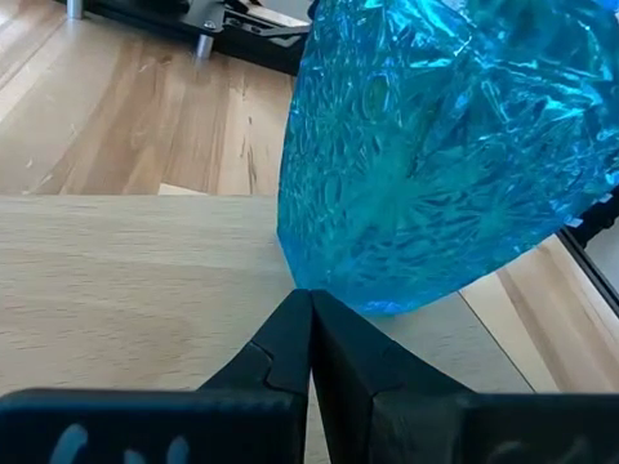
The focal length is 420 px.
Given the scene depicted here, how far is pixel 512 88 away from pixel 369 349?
5.7 centimetres

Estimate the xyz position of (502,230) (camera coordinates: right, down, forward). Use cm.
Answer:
(4.8, 0.0, 10.8)

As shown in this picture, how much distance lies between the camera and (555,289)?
299 millimetres

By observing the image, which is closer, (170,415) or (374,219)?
(170,415)

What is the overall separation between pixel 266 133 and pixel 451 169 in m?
0.23

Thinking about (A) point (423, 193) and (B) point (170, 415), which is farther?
(A) point (423, 193)

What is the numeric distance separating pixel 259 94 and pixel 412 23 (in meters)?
0.28

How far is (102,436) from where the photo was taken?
3.4cm

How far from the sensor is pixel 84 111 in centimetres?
24.3

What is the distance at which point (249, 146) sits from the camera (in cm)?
28.4

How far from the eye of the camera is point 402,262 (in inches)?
4.34

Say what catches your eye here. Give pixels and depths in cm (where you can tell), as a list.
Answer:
- shelf (54, 284): 11.0 cm
- blue cut-glass vase (467, 142)

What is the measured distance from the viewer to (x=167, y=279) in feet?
0.41

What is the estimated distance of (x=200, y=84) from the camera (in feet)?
1.05

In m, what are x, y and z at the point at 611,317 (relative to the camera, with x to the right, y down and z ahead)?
(0.206, 0.059, 0.301)

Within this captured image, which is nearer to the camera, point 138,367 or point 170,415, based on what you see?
point 170,415

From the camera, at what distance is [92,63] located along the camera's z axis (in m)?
0.28
